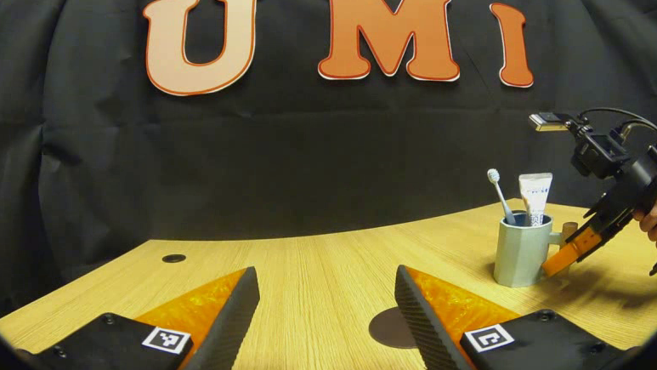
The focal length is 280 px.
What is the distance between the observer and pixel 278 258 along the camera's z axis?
1.936 ft

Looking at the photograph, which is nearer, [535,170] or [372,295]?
[372,295]

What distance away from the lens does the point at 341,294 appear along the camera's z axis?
17.08 inches

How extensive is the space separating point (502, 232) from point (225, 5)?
800mm

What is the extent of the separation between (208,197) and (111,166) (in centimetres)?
30.2

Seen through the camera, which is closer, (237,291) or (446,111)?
(237,291)

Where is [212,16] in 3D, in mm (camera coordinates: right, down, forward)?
(-285, -452, 493)

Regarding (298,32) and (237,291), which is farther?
(298,32)

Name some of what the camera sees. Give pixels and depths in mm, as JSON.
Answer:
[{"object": "coaster", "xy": [390, 328], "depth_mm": 324}]

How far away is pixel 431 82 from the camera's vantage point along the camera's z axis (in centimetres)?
61.8

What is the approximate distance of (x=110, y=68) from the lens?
476 millimetres

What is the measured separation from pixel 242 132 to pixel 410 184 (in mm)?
449

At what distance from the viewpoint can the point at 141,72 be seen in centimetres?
50.6

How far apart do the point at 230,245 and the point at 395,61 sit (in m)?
0.671

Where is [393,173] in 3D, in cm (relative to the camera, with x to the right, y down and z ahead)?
(16.4, -3.2, 67.8)

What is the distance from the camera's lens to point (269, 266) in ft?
1.799

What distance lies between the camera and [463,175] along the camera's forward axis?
2.344 feet

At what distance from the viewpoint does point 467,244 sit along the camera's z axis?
1.884 ft
